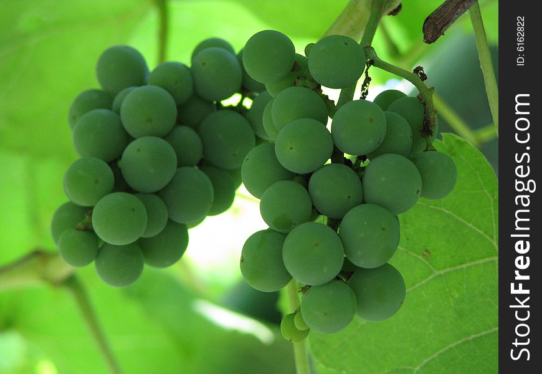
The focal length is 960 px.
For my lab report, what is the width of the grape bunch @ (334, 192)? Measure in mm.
My estimate is 57mm.

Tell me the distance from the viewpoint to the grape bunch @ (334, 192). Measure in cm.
26.1cm, roughly.

